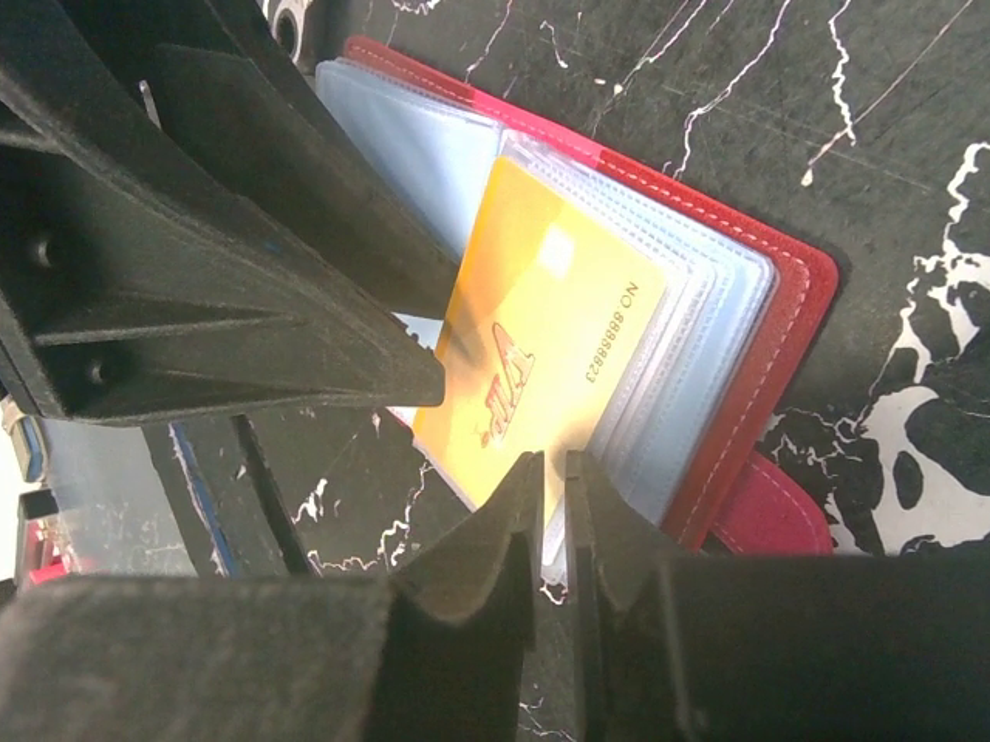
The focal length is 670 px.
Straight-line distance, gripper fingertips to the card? 0.038 metres
